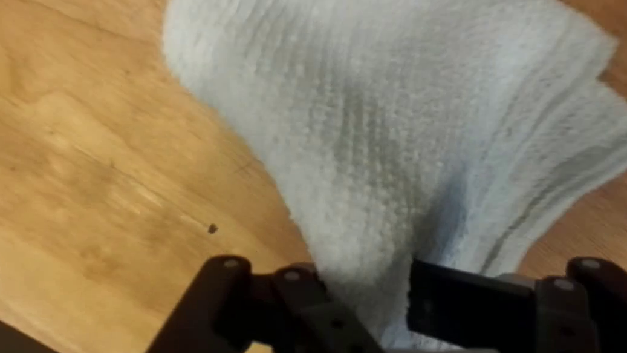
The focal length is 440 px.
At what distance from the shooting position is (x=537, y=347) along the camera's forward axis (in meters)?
0.085

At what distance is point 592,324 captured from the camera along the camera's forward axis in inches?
3.70

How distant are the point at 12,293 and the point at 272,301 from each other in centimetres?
24.7

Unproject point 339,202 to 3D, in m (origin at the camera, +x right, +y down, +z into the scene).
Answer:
(0.008, 0.008, 0.133)

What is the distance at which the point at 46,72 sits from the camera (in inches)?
8.55

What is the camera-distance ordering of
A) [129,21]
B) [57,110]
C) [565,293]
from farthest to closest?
[57,110] > [129,21] > [565,293]

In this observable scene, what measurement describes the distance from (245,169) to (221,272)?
0.111 meters

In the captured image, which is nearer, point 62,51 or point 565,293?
point 565,293

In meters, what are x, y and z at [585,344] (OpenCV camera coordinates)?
(0.053, 0.033, 0.087)

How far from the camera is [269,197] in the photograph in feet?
0.767

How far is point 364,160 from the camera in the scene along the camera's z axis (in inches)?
5.39

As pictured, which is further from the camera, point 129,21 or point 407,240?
point 129,21

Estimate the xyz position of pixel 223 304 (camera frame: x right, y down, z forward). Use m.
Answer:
(-0.022, 0.031, 0.107)

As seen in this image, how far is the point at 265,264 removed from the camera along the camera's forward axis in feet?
0.822

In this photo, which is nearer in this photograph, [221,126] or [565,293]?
[565,293]

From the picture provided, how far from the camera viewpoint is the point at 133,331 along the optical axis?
27.9cm

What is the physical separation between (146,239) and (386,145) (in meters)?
0.169

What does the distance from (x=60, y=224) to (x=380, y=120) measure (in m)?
0.206

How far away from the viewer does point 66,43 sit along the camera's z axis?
0.691 feet

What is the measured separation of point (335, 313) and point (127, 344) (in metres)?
0.237

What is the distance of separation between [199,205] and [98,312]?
10.9 cm

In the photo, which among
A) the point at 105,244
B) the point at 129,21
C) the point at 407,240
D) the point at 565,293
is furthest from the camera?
the point at 105,244

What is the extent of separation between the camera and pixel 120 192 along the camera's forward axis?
0.241 metres
